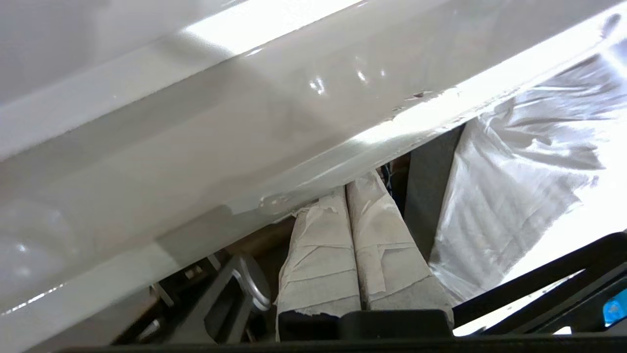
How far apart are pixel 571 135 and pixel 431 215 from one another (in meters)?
0.530

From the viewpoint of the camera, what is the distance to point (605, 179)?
505mm

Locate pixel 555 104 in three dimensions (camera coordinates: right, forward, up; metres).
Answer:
(0.405, 0.526, 0.120)

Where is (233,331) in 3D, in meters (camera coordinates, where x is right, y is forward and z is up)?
(-0.113, 0.437, -0.215)

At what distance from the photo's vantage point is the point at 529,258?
2.413ft

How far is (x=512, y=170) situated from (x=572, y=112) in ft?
0.460

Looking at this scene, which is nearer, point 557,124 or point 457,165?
point 557,124

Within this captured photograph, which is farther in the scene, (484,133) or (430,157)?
(430,157)

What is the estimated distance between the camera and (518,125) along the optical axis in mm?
560

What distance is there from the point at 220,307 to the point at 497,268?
29.04 inches

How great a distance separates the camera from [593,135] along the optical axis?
0.493m

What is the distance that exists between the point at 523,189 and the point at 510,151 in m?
0.097

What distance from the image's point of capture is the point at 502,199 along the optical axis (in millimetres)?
691

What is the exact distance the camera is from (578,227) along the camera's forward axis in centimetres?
60.5

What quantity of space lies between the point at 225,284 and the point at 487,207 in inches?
24.54

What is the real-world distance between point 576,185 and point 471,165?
19.5cm

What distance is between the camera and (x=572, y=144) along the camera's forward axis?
50.8 cm

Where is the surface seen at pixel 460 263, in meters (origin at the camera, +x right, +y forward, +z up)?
(0.458, 0.986, -0.272)

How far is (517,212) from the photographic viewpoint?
2.226 ft

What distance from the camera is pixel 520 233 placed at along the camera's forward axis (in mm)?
713
